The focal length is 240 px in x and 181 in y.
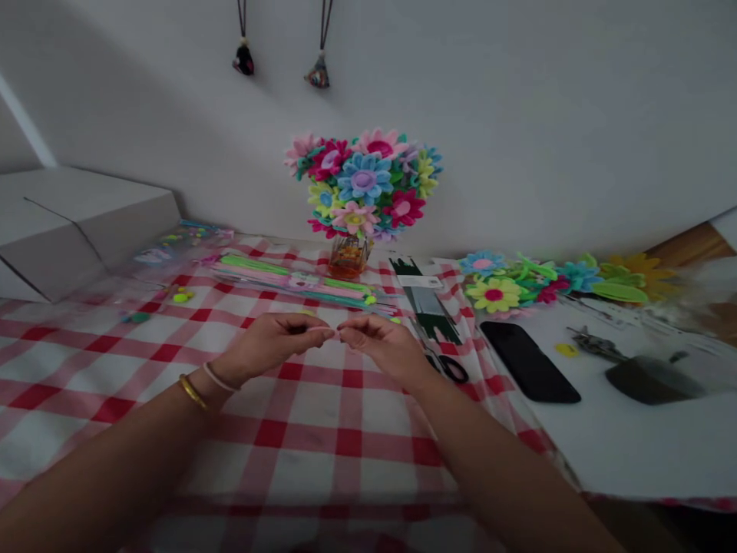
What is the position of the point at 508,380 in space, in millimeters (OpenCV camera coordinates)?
(210, 211, 392)

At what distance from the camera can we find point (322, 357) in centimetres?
34.6

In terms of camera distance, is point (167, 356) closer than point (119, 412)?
No

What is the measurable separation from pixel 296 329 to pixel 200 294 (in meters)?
0.244

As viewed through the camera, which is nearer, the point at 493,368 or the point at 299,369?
the point at 299,369

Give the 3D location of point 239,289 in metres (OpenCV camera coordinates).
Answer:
(-0.241, 0.032, 0.424)

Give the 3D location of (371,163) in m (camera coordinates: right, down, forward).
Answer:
(0.002, -0.197, 0.320)

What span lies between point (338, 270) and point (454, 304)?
0.269 metres

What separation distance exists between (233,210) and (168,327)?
1.293 ft

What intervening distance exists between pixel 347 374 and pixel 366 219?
0.310 metres

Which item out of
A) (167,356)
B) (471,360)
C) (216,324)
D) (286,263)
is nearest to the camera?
(167,356)

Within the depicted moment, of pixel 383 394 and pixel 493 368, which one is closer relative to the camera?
pixel 383 394

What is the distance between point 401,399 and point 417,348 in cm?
11.7

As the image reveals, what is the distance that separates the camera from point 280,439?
24.3 centimetres

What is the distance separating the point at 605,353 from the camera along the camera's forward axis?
1.660 feet

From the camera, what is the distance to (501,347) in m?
0.451

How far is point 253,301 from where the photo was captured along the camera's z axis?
16.23 inches

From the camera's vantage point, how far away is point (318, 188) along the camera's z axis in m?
0.386

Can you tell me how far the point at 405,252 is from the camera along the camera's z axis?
0.747 metres

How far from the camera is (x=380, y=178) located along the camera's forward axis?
1.101ft

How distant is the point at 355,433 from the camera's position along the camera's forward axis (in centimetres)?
27.0

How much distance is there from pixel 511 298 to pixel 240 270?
507mm

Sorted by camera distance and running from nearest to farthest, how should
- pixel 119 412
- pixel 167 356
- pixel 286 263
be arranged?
pixel 119 412 < pixel 167 356 < pixel 286 263
